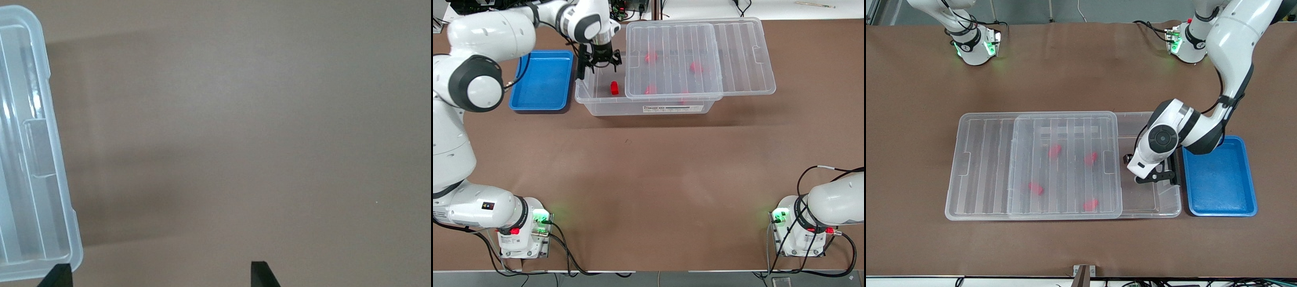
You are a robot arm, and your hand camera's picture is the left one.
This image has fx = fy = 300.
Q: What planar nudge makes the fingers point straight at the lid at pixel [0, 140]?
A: 27.9 cm left; 4.9 cm up
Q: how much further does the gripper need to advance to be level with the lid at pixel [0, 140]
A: 33.1 cm
